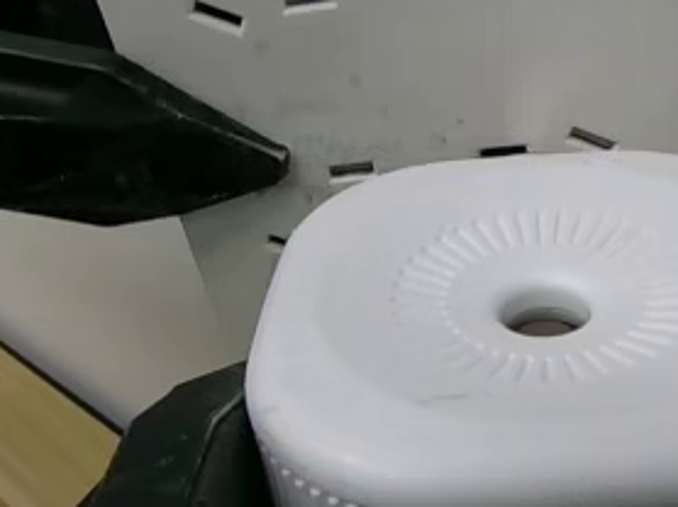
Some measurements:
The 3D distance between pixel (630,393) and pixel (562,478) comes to 0.01 m.
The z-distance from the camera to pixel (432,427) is 0.07 m.
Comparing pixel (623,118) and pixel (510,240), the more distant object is pixel (623,118).
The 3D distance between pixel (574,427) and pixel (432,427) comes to 0.01 m.
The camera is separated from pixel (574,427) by 0.07 m.
